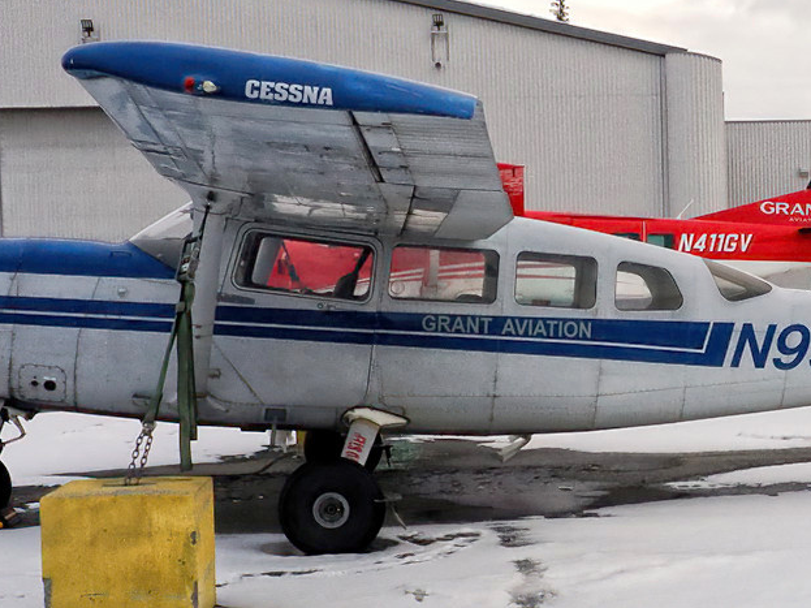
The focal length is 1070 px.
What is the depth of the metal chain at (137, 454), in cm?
559.2
